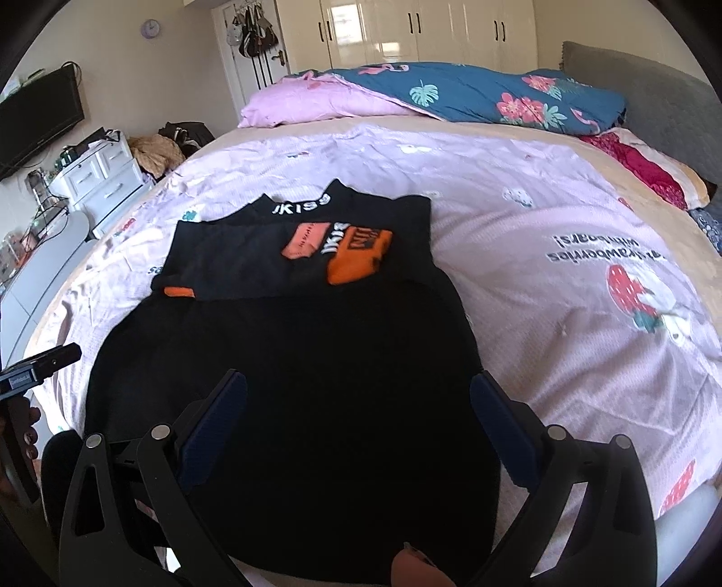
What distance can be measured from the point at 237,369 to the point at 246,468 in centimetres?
8.8

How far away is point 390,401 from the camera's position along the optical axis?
181 millimetres

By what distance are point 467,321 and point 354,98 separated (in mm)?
1125

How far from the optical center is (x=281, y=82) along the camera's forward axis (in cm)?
109.6

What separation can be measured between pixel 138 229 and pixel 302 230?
1.592ft

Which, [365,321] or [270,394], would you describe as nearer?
[270,394]

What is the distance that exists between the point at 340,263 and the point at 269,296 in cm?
8.2

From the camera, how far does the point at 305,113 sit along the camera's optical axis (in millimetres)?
1022

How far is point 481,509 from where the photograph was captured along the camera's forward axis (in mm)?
119

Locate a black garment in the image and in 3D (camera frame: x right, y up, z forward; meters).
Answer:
(293, 370), at (-0.052, -0.059, 0.212)

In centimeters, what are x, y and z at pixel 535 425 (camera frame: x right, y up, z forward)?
(5.6, -4.1, 6.7)

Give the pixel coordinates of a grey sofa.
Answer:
(654, 113)

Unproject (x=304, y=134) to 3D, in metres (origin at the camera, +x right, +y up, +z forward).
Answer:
(-0.198, 0.587, 0.867)

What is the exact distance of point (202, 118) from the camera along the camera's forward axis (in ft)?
7.124

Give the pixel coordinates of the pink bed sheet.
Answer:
[541,270]

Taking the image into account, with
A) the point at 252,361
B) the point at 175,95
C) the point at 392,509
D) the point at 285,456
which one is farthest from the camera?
the point at 175,95

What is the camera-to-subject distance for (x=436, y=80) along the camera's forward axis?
0.774 metres

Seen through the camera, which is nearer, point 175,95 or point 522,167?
point 522,167

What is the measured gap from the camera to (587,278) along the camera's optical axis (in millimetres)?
247

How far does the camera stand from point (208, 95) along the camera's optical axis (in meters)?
2.124
